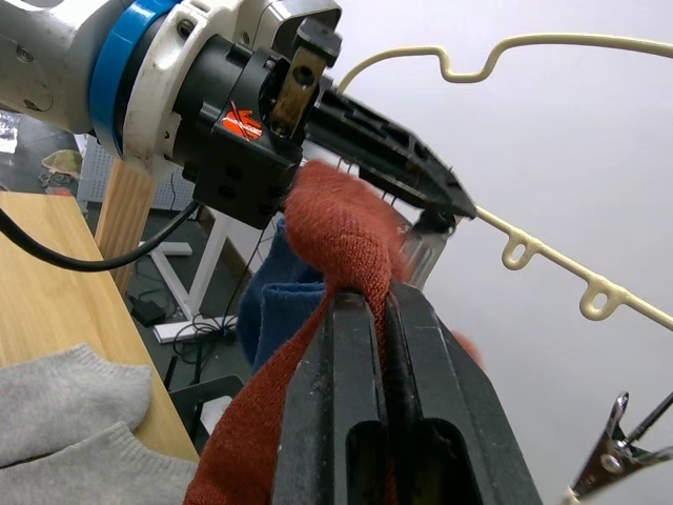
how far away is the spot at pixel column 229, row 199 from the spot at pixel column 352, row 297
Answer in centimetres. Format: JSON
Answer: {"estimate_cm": 9.2}
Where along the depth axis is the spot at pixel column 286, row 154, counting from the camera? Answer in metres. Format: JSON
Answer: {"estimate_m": 0.146}
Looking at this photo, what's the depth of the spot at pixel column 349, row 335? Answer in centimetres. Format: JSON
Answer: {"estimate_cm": 7.1}
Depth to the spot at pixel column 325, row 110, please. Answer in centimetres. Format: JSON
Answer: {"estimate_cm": 14.7}
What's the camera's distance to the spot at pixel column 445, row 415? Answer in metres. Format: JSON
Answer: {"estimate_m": 0.060}
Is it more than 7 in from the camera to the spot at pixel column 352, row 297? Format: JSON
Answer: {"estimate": false}
